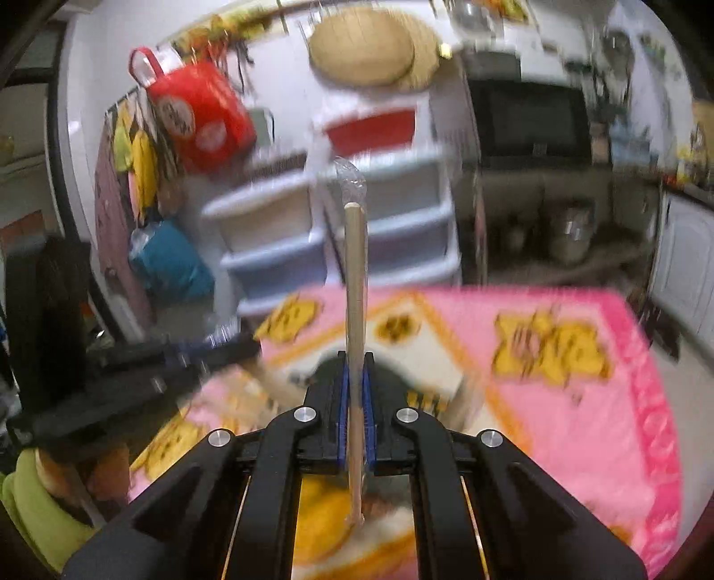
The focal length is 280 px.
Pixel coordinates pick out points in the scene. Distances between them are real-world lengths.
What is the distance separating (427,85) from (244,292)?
3.257 ft

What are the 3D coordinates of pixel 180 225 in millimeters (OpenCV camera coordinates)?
(-712, -277, 938)

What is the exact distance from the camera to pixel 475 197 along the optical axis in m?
0.63

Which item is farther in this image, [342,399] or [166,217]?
[166,217]

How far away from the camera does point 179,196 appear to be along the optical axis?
0.87 meters

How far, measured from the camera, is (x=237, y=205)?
0.66m

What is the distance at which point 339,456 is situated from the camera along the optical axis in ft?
0.22

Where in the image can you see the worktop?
(580, 402)

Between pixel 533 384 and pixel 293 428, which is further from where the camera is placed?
pixel 533 384

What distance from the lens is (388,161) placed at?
602mm

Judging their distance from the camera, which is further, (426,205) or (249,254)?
(249,254)

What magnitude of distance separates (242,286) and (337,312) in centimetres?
39.6

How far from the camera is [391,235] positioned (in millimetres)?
704

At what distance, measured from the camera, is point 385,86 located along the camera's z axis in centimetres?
78.9

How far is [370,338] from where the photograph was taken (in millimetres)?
498

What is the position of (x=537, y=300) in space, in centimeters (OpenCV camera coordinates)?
(36.1, 1.4, 45.4)

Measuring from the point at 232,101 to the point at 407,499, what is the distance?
104.5 cm

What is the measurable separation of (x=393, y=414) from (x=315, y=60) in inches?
42.65
